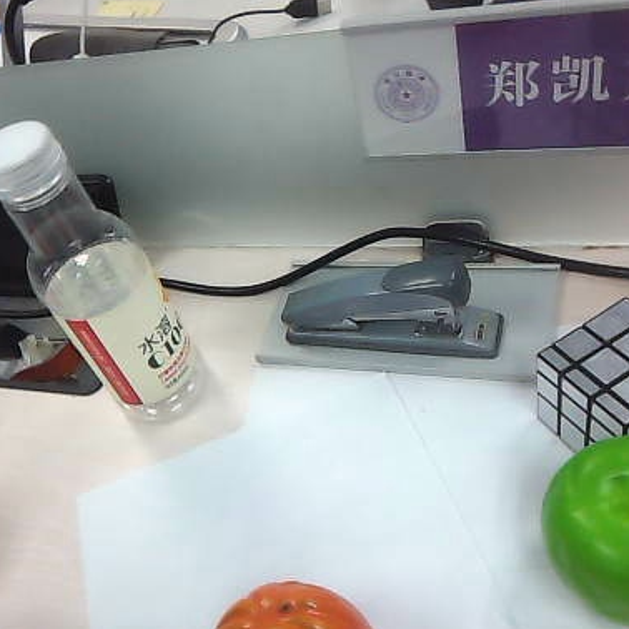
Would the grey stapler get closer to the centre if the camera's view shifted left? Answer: no
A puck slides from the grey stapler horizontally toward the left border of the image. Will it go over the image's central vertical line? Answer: yes
